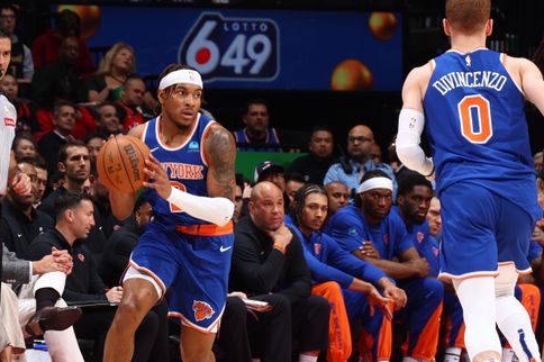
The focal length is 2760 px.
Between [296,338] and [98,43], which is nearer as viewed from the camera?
[296,338]

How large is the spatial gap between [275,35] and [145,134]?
60.2 ft

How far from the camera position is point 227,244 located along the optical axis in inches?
605

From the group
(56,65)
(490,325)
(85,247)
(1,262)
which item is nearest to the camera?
(490,325)

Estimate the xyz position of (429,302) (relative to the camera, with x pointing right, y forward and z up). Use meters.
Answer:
(1.34, 23.53, -1.04)

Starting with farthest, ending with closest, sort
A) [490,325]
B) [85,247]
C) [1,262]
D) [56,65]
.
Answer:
[56,65]
[85,247]
[1,262]
[490,325]

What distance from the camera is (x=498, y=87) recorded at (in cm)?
1374

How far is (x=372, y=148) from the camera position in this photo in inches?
1159

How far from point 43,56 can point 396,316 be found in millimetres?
7756

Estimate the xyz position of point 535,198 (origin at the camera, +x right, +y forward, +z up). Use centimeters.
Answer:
(132, 1387, -9)

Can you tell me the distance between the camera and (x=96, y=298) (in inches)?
794

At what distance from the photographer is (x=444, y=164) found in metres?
13.9

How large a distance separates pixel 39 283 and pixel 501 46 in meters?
15.6

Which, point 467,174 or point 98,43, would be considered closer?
point 467,174

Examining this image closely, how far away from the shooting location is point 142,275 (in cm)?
1487

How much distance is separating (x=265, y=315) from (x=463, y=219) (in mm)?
8021

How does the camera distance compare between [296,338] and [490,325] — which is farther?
[296,338]

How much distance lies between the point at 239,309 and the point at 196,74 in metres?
5.63

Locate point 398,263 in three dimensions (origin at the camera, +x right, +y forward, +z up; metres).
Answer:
(1.09, 23.76, -0.71)

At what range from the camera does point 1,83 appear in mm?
26849

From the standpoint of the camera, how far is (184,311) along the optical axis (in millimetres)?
15269

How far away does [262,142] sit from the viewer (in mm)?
30977

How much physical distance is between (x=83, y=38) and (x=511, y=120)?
18.1 m
